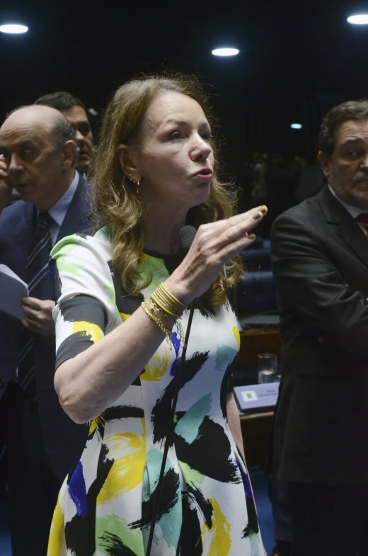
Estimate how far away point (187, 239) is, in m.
1.281
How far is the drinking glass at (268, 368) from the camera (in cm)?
336.7
